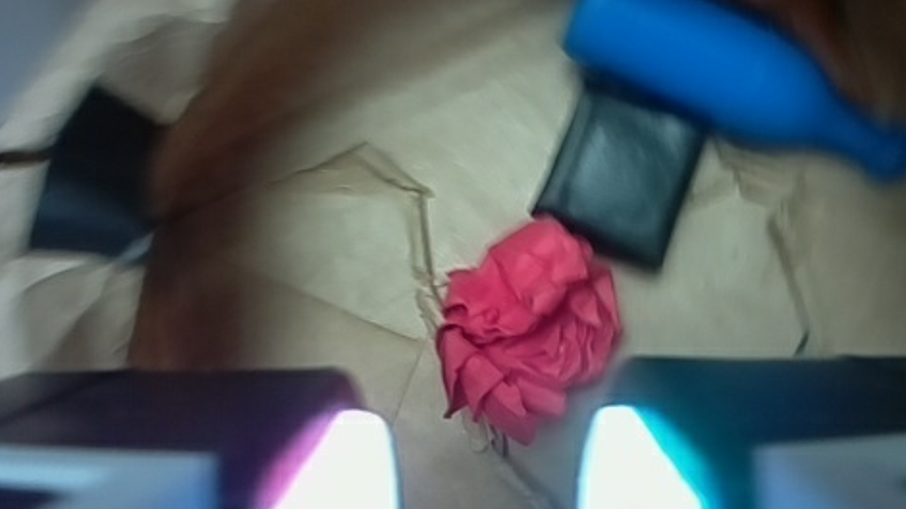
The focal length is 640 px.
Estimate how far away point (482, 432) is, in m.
0.197
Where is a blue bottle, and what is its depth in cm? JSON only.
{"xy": [731, 81], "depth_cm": 17.6}
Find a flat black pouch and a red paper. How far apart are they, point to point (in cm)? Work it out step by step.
Flat black pouch: pixel (623, 172), depth ≈ 18.7 cm
Red paper: pixel (529, 328), depth ≈ 17.8 cm
Offset in the image plane ≈ 5.2 cm
Depth offset = 18.7 - 17.8 = 0.9 cm
Distance = √(offset in the image plane² + depth offset²) = √(5.2² + 0.9²) = 5.3 cm
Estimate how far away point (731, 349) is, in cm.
19.5
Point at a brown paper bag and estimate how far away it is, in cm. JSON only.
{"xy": [266, 81], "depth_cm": 21.0}
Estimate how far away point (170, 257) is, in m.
0.223
